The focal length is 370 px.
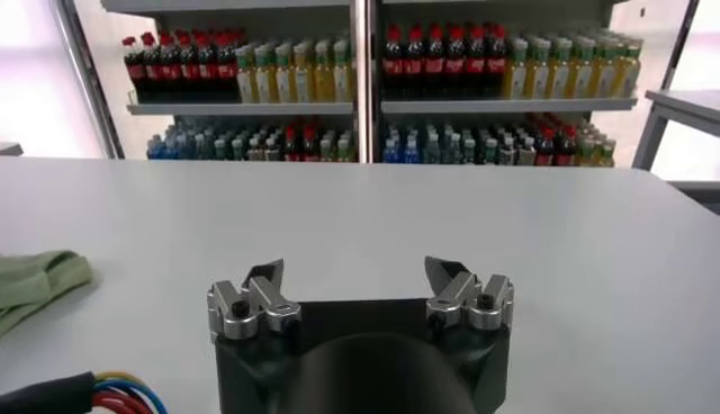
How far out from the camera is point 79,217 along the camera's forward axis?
1.578 ft

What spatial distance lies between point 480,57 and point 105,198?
1.188m

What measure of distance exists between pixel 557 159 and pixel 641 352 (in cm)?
125.6

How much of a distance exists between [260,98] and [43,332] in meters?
1.214

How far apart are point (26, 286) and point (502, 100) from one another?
1320 millimetres

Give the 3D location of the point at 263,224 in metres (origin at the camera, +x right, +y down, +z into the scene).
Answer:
(-0.122, 0.016, 0.455)

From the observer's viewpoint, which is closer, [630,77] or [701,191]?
[630,77]

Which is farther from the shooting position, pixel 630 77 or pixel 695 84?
pixel 695 84

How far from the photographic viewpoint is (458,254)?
390 mm

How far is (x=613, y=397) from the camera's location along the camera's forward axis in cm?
24.5

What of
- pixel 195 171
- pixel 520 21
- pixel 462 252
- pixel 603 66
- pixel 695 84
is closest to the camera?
pixel 462 252

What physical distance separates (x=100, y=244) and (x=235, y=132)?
4.147 feet

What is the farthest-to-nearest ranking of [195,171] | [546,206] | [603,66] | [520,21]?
[520,21] > [603,66] > [195,171] > [546,206]

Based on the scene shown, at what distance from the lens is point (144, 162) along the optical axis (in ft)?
2.139

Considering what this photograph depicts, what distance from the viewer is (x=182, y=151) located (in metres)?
1.505

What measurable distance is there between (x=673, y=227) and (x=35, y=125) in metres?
2.967

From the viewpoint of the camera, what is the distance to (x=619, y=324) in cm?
30.0

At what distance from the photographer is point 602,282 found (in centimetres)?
34.5

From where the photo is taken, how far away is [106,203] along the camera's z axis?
0.516 meters

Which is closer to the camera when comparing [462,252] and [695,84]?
[462,252]

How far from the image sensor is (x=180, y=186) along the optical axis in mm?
560

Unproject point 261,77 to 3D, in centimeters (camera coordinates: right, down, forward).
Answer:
(-37.4, -49.0, 135.8)

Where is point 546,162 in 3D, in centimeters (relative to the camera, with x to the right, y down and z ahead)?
(68.1, -18.3, 139.0)
